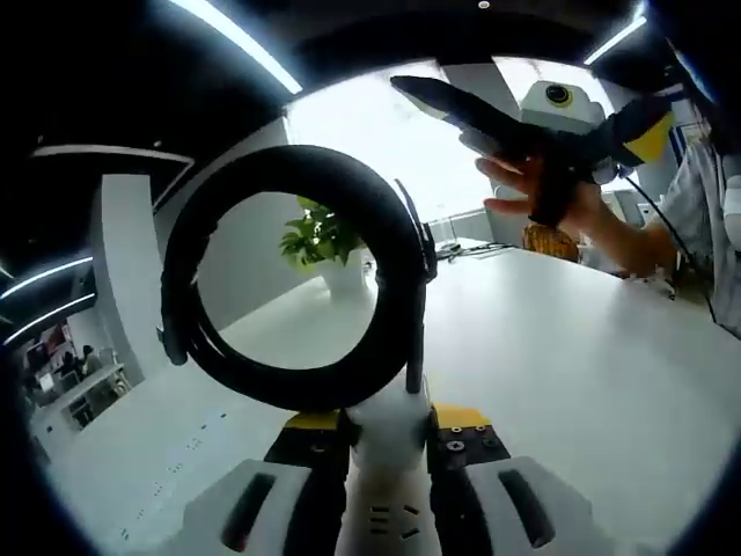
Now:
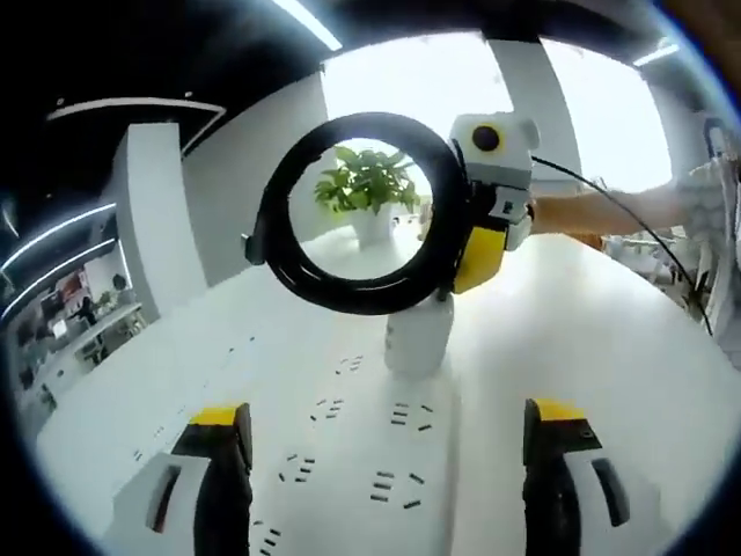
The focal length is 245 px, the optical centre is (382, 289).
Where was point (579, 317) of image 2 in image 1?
[576, 345]
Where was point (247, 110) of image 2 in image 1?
[215, 161]
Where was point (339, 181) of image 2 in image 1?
[305, 231]
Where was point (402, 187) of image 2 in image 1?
hidden
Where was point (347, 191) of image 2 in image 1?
[315, 241]
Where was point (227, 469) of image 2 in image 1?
on the gripper
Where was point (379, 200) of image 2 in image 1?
[346, 248]
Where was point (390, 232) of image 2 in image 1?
[362, 279]
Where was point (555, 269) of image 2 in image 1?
[539, 294]
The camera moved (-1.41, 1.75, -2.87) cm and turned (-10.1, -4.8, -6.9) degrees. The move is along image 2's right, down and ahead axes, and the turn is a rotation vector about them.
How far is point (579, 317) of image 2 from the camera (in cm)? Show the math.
In image 1: (576, 345)
Lens distortion: too large to triangulate
Depth by eye ≈ 21.0 cm
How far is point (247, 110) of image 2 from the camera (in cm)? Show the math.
In image 1: (215, 161)
Lens distortion: too large to triangulate
Depth by eye ≈ 188.8 cm
